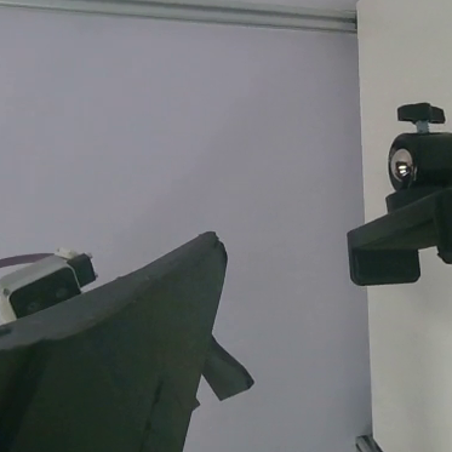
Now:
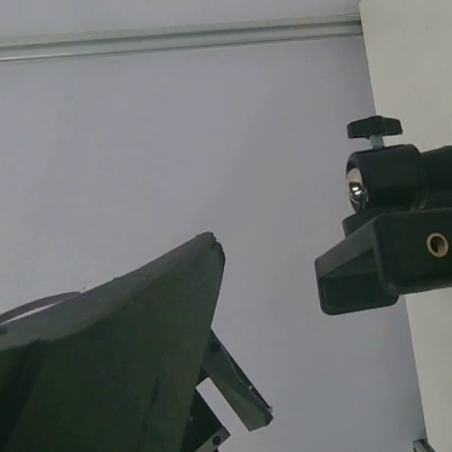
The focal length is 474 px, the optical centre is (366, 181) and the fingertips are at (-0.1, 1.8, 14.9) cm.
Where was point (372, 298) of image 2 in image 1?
[399, 273]
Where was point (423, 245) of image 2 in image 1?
out of view
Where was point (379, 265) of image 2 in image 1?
[438, 236]
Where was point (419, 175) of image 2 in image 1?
out of view
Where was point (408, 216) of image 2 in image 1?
out of view
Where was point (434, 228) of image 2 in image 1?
out of view
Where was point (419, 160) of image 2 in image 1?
out of view
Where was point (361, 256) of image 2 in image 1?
[412, 228]
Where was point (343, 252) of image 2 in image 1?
[389, 224]
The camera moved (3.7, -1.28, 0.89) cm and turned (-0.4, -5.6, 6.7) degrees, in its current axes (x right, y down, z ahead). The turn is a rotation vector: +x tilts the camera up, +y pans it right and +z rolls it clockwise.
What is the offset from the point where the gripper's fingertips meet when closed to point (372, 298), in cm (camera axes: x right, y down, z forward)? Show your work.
In image 1: (399, 273)
Lens distortion: small
With the camera's turn undone = (399, 273) rotated by (0.4, 5.6, -6.7) degrees = (456, 263)
Parallax in x = 456 - 372 = 84 px
Pixels from centre = 456 - 366 = 90 px
Depth = (focal length × move right - pixels from centre × move ahead) / parallax = (474 × 3.7 - 90 × 0.89) / 84 = (1753.8 - 80.1) / 84 = 1673.7 / 84 = 19.9 cm
Right of the camera = (x - centre x) × depth / focal length = (372 - 366) × 19.9 / 474 = 0.3 cm
Down from the camera = (y - centre y) × depth / focal length = (298 - 181) × 19.9 / 474 = 4.9 cm
Offset = (right, down, depth) - fingertips = (0.3, 4.9, 19.9) - (-0.1, 1.8, 14.9) = (0.4, 3.1, 5.0) cm
Between the fingers? no
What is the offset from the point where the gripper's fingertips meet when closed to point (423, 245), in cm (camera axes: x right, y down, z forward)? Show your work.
In image 1: out of view, so can't triangulate
Estimated depth ≈ 14.6 cm
Right of the camera = (x - centre x) × depth / focal length = (423 - 366) × 14.6 / 474 = 1.8 cm
Down from the camera = (y - centre y) × depth / focal length = (245 - 181) × 14.6 / 474 = 2.0 cm
Offset = (right, down, depth) - fingertips = (1.8, 2.0, 14.6) - (-0.1, 1.8, 14.9) = (1.9, 0.2, -0.3) cm
Between the fingers? yes
